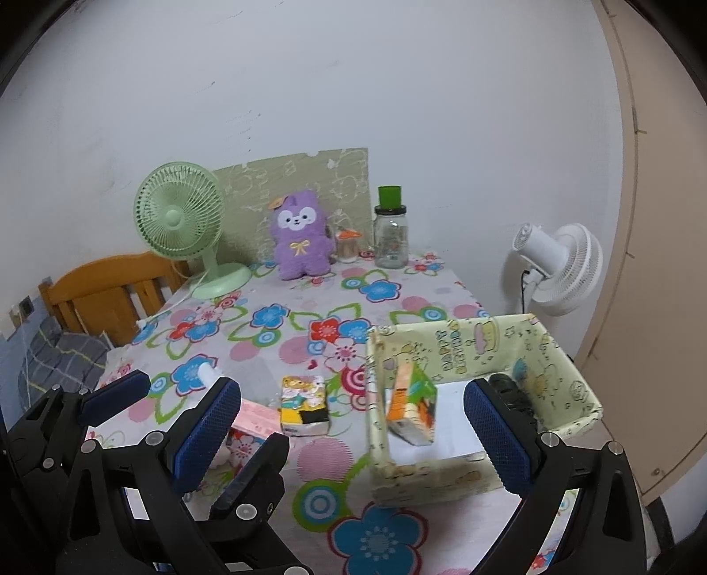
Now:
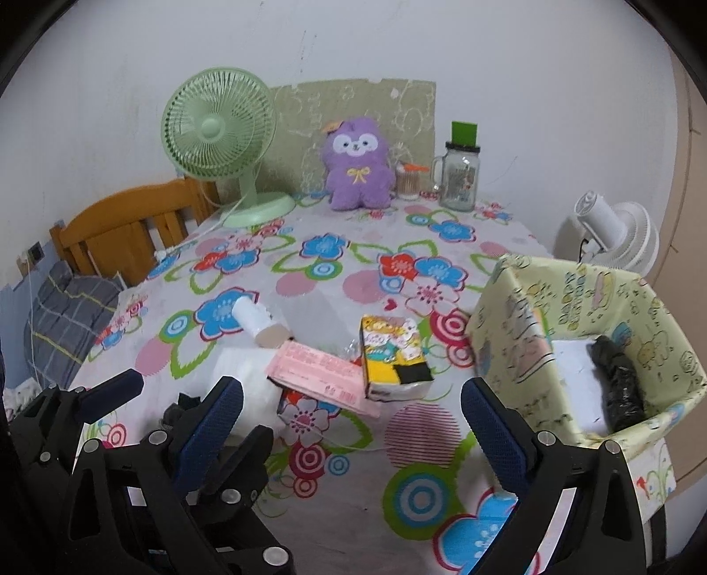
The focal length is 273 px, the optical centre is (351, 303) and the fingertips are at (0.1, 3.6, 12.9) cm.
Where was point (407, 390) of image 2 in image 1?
[309, 428]
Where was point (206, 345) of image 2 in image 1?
[180, 399]
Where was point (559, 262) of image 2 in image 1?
[427, 324]
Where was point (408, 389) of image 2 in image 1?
[310, 427]
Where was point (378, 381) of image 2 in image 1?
[287, 422]
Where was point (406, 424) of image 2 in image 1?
[313, 452]
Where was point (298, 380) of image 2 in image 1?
[237, 423]
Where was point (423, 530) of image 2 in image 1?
[320, 525]
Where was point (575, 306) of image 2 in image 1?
[457, 354]
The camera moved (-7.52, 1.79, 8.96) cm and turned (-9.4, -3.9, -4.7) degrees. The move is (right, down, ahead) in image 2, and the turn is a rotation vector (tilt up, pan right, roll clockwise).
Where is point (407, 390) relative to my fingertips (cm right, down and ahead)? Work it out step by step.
Same point in image 1: (309, 428)
Lens distortion: too large to triangulate
Depth ~ 19.3 cm
Right of the camera ~ 4.2 cm
Down from the camera ~ 6.5 cm
Offset = (right, down, depth) - fingertips = (4.2, 6.5, 19.3) - (0.1, 3.6, 12.9) = (4.1, 2.9, 6.4) cm
Between the fingers? no
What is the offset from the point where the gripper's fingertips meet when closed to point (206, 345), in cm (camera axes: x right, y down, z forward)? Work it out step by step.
Same point in image 1: (180, 399)
Lens distortion: too large to triangulate
Depth ~ 26.2 cm
Right of the camera ~ -15.6 cm
Down from the camera ~ 4.5 cm
Offset = (right, down, depth) - fingertips = (-15.6, 4.5, 26.2) - (0.1, 3.6, 12.9) = (-15.7, 0.9, 13.3) cm
Between the fingers? no
